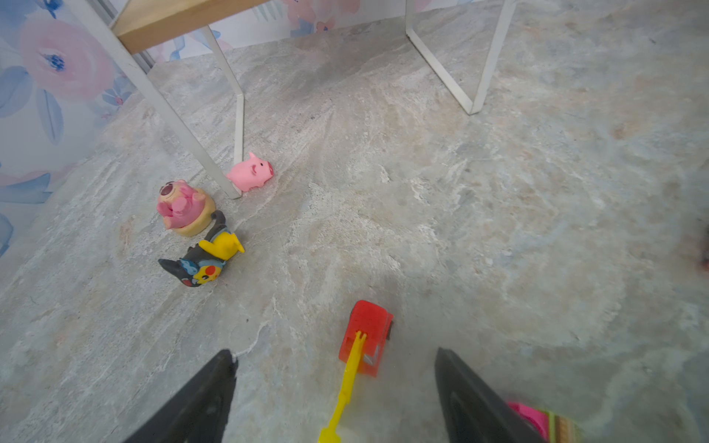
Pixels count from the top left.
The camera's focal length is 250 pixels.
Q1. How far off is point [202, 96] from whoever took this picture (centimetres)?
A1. 43.1 centimetres, roughly.

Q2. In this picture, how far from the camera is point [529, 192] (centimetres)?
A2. Roughly 21.8 centimetres.

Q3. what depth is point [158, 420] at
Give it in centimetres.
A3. Somewhere near 6.3 centimetres.

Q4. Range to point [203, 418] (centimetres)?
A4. It's roughly 7.3 centimetres from the lens.

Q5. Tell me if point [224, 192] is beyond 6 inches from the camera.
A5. yep

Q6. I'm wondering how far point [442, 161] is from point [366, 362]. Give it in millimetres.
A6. They're about 193 millimetres apart.

